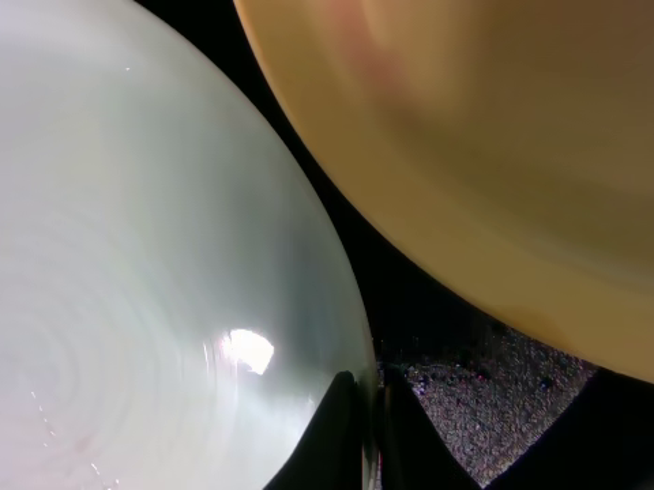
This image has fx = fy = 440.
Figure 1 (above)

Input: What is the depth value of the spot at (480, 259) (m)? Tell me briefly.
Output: The spot at (480, 259) sits about 0.076 meters away.
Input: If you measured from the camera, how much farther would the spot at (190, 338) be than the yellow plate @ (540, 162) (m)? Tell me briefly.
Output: Around 0.021 meters deeper.
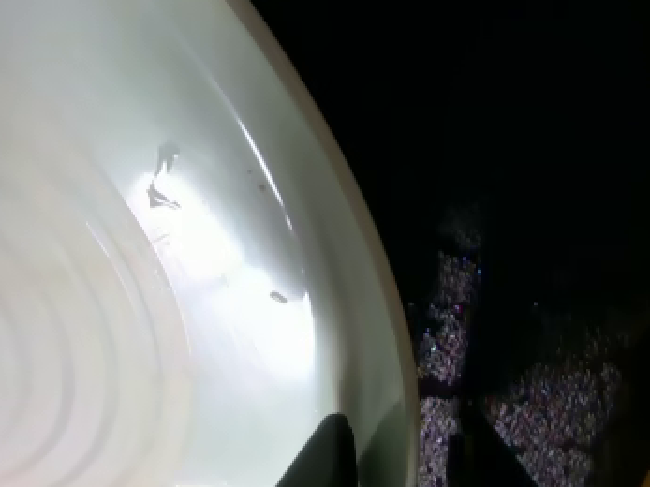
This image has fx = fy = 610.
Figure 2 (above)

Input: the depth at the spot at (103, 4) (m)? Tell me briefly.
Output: The depth is 0.074 meters.
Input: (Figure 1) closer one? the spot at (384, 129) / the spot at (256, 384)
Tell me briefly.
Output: The spot at (384, 129) is nearer.
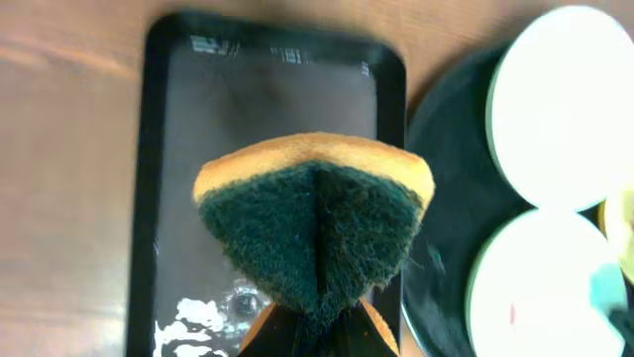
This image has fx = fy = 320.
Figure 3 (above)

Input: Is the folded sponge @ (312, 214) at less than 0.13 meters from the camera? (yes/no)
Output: yes
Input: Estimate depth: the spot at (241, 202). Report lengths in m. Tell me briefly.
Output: Around 0.074 meters.
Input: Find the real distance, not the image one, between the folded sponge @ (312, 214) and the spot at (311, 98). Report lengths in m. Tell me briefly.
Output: Roughly 0.210 meters.
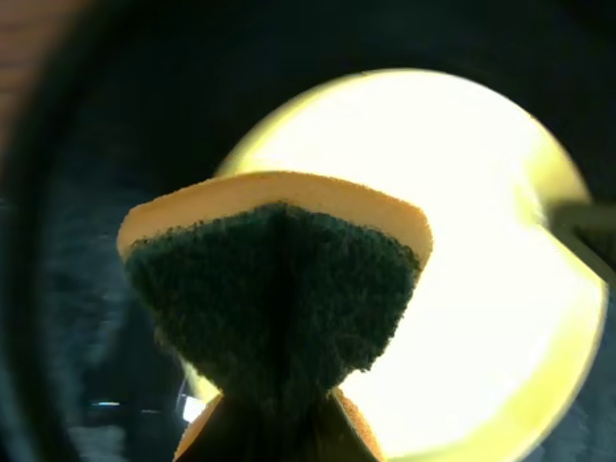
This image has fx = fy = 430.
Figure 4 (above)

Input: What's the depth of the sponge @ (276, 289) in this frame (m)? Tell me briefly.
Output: 0.071 meters, roughly.
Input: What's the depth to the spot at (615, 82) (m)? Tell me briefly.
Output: Approximately 0.214 meters.
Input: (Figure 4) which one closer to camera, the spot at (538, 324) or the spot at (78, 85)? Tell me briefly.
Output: The spot at (78, 85) is nearer the lens.
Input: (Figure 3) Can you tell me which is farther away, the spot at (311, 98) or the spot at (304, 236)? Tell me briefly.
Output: That would be the spot at (311, 98).
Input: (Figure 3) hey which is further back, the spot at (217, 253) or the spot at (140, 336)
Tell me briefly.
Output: The more distant is the spot at (217, 253).
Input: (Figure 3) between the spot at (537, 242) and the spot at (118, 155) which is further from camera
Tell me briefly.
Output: The spot at (537, 242) lies farther out.
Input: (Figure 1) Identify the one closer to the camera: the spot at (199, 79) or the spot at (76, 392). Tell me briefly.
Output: The spot at (199, 79) is closer to the camera.
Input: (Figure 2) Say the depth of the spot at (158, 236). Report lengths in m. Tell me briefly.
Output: The depth is 0.087 meters.
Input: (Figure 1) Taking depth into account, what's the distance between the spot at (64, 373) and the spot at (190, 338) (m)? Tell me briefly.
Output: ~0.035 meters
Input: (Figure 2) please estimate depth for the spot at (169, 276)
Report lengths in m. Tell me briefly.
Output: About 0.090 meters.
